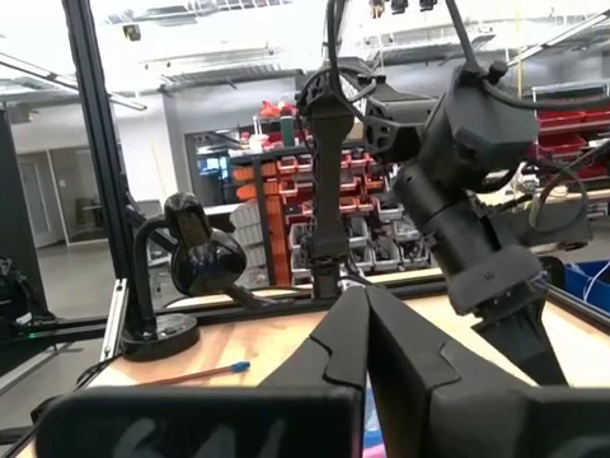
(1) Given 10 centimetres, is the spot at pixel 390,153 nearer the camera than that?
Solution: No.
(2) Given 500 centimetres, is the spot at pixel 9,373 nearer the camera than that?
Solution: Yes.
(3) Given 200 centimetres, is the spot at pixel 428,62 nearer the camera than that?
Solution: No.
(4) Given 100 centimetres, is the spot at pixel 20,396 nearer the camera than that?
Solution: No.
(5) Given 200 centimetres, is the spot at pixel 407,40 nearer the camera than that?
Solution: No.
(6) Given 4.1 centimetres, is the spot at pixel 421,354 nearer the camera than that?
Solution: No.
